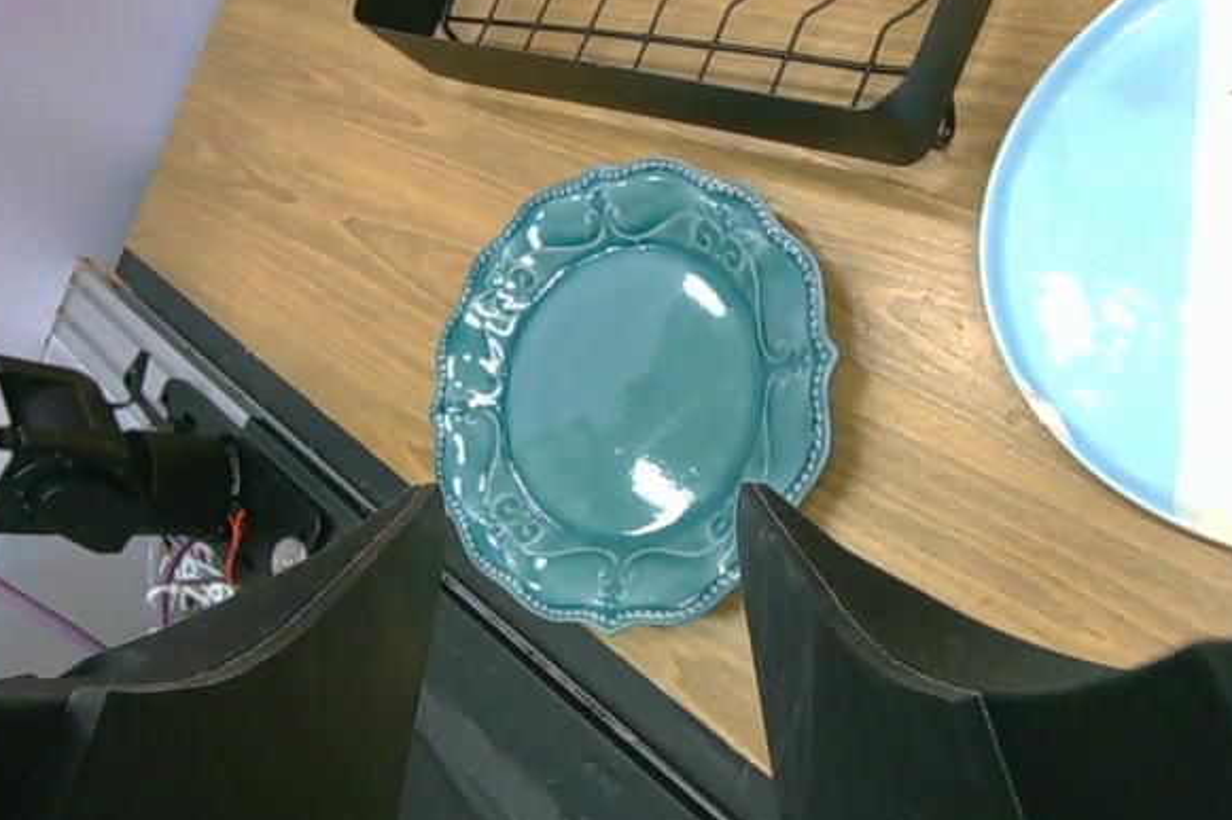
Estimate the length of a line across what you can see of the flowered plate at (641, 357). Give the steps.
True size: about 20.0 cm
Edges: (488, 573), (768, 211)
Apparent size = sqrt((768 - 488)^2 + (573 - 211)^2) = 458 px
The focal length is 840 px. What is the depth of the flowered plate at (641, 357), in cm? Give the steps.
Depth = focal length * true size / apparent size = 840 * 20.0 / 458 = 36.7 cm
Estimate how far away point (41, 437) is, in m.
0.40
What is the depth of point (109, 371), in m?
0.63
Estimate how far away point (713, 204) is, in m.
0.34
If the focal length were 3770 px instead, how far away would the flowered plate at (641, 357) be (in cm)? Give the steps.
Depth = focal length * true size / apparent size = 3770 * 20.0 / 458 = 164.6 cm
